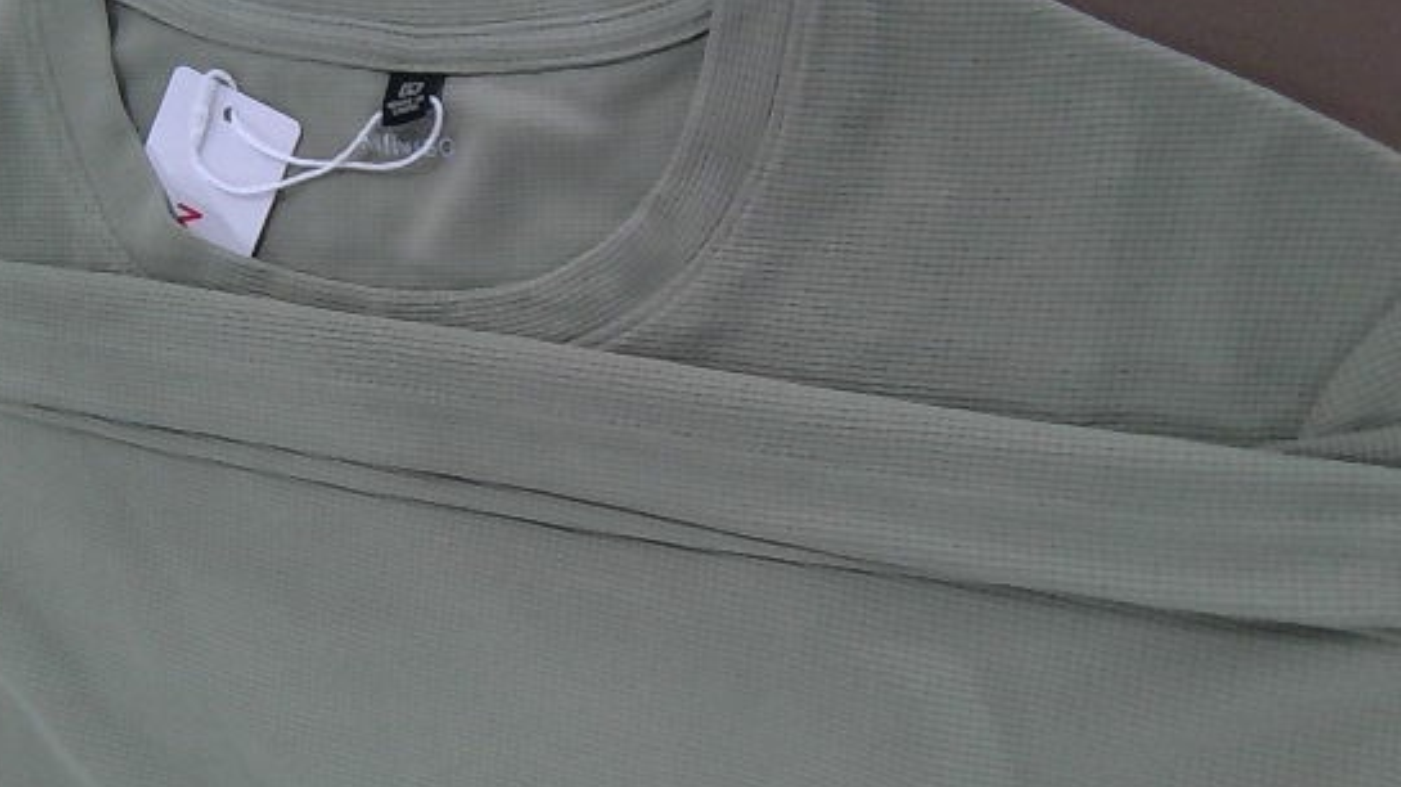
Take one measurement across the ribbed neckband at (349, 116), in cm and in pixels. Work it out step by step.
Physical size ≈ 19.0 cm
Edges: (66, 128), (790, 98)
Apparent size = sqrt((790 - 66)^2 + (128 - 98)^2) = 725 px
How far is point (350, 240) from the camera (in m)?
0.302
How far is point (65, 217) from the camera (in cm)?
31.9
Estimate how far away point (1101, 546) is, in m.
0.270
